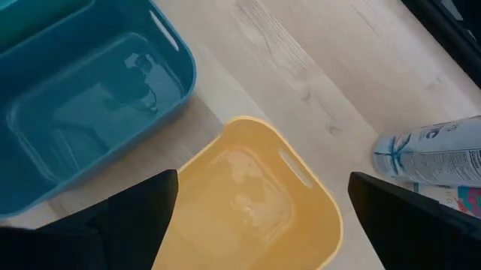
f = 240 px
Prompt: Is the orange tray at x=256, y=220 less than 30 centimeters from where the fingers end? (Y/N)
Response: Y

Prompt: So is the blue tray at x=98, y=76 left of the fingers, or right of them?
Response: Left

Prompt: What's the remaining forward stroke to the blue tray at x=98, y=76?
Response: 18.6 centimeters

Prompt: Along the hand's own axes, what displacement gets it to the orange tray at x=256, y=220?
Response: Right: 0.7 centimeters / down: 12.9 centimeters / forward: 12.6 centimeters

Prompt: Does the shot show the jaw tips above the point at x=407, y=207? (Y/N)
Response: Y

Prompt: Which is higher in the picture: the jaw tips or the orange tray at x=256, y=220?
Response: The jaw tips

